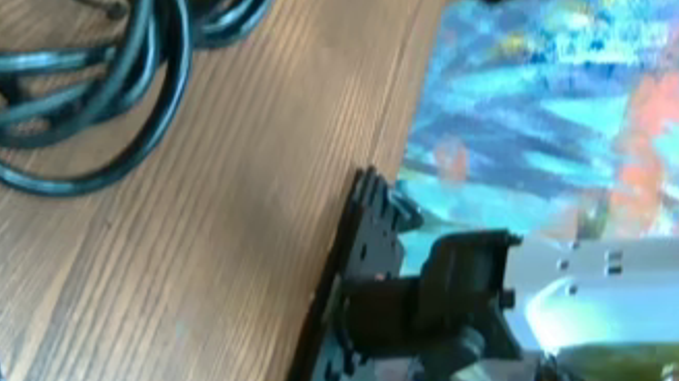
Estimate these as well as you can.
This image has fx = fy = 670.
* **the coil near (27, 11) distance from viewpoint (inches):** 15.4
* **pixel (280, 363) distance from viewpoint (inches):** 20.4
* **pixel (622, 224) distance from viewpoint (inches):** 48.7
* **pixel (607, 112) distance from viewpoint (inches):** 42.2
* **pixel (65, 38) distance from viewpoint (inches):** 16.1
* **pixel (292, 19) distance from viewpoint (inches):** 24.1
